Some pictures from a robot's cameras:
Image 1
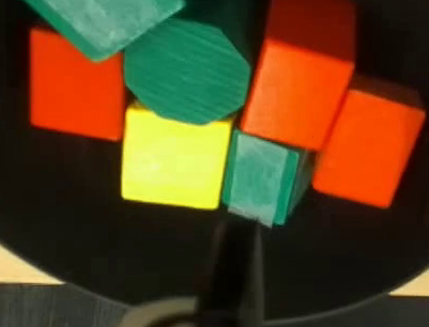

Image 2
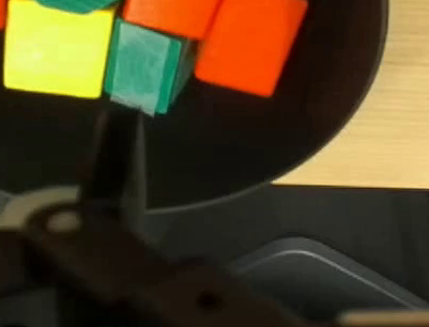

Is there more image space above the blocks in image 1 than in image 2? Yes.
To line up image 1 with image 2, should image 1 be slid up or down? Up.
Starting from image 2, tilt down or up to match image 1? Up.
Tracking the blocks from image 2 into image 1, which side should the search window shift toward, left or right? Right.
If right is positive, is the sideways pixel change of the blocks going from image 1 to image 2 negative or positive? Negative.
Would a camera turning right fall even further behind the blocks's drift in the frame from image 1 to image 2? Yes.
